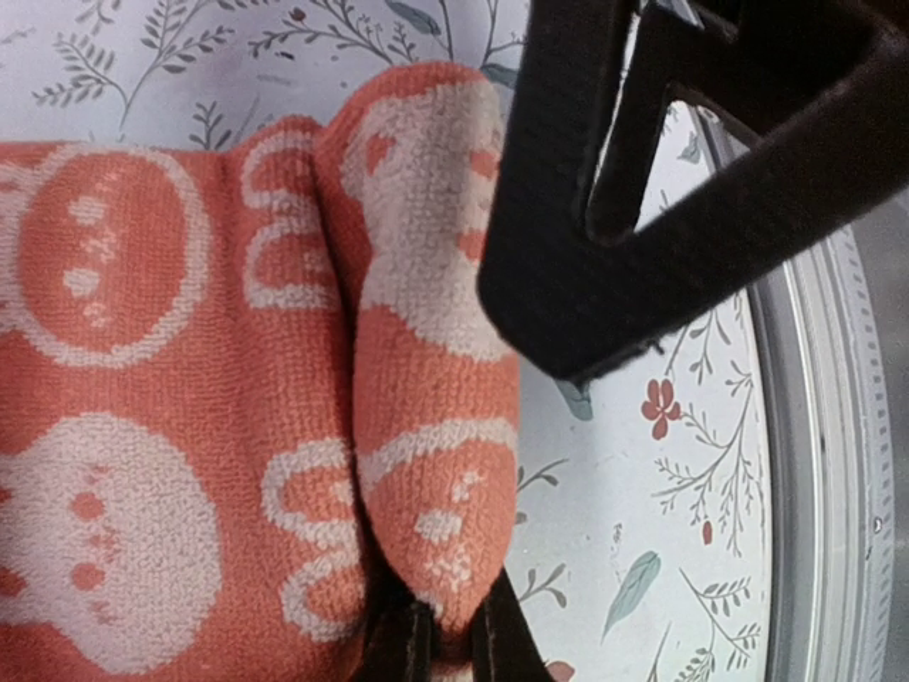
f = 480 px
[request] What's the left-right separation from the fingertips to the cloth at (253, 355)? Answer in mm. Just the number. Count right as positive.
[reply] -36
[request] Distance of the cloth at (253, 355) from the lens? Answer in mm. Just the number.
[reply] 82
[request] Relative to the claw's center line in the wrist camera, how far up or down is the cloth at (253, 355)? Answer in mm. Just the number. Use signs: + is down.
[reply] -49
